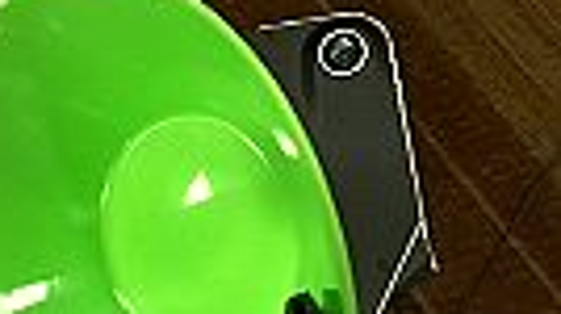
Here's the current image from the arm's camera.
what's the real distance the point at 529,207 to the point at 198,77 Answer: 26.7 in
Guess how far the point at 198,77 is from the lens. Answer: 5.9 in
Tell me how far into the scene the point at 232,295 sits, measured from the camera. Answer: 6.4 in
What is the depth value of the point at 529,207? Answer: 25.6 in
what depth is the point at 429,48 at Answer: 26.8 in
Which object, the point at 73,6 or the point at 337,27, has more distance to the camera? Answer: The point at 337,27
